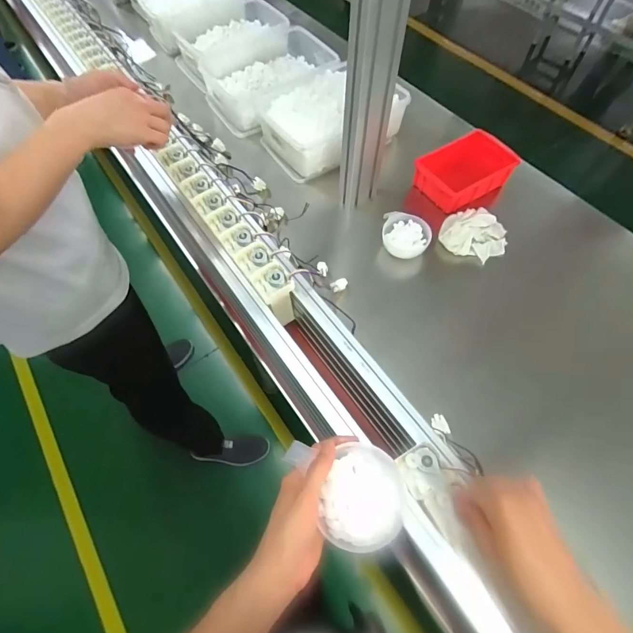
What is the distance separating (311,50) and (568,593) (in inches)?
51.14

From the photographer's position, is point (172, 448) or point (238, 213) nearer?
point (238, 213)

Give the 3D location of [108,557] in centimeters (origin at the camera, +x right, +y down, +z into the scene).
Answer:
(-63.0, 73.1, 112.9)

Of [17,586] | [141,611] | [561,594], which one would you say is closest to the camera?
[561,594]

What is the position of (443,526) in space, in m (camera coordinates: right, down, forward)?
(0.141, 0.234, 0.420)

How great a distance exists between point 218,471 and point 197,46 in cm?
135.5

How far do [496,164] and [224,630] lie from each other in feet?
2.982

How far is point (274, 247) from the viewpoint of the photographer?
63.2cm

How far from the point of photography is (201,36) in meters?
1.135

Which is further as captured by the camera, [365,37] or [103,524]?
[103,524]

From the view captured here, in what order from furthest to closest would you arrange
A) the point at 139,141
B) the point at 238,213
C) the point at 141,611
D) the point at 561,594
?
the point at 141,611
the point at 238,213
the point at 139,141
the point at 561,594

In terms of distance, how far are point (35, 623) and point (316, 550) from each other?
163.3cm

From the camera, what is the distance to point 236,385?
4.704 feet

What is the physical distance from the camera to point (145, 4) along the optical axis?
1.150 meters

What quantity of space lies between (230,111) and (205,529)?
1270 millimetres

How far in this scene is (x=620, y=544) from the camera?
78.0 cm

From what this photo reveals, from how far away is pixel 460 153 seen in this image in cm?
83.8

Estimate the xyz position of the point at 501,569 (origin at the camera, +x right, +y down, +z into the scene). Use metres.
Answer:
(0.164, 0.225, 0.334)

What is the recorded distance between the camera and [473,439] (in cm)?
118.9

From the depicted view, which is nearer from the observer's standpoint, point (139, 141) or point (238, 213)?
point (139, 141)

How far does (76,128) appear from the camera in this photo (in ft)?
1.510

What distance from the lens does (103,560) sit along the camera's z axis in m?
1.119

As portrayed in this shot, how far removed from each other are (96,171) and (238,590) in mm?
2246
